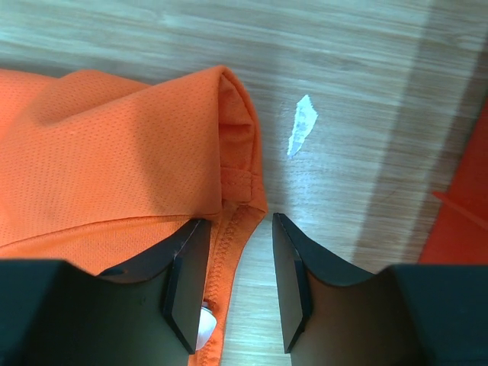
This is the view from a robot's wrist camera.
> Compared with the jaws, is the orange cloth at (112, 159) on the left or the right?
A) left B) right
A) left
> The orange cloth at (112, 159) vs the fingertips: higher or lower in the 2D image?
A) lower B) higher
B) higher
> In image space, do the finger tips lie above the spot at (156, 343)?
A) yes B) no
A) yes
